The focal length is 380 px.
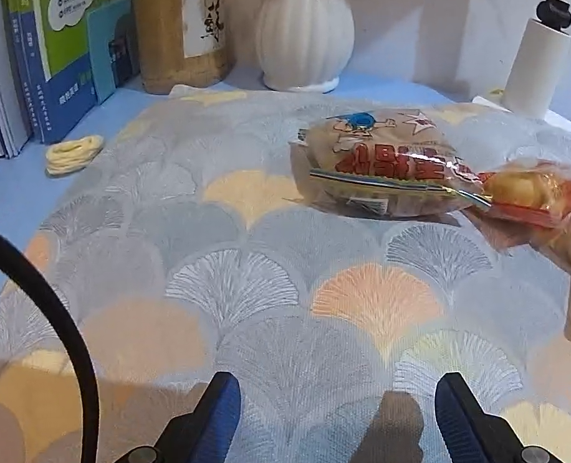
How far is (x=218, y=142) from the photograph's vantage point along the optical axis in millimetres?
247

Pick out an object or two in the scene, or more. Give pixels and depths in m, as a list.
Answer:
- white lamp post [542, 45]: 0.264 m
- red-printed bag [381, 168]: 0.177 m
- wooden pen holder [182, 22]: 0.309 m

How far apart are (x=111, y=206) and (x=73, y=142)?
11.3 centimetres

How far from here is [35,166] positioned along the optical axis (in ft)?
0.843

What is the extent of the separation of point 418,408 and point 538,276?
0.106m

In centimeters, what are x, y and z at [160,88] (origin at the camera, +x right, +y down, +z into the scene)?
(-12.6, -14.4, 35.2)

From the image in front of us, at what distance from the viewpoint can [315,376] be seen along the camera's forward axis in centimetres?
13.0

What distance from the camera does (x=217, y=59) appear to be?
358 mm

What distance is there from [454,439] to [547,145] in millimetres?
259

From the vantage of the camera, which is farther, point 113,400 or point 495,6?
point 495,6

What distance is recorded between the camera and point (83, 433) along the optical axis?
0.103m

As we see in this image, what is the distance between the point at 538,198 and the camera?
17.0 cm

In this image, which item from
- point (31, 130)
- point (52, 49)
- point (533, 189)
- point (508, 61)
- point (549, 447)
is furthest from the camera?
point (508, 61)

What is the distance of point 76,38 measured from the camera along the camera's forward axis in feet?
0.919

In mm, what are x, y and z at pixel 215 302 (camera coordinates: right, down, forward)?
(-29, 29, 154)

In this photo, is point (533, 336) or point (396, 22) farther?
point (396, 22)

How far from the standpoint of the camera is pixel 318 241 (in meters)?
0.182

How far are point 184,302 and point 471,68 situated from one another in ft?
1.279
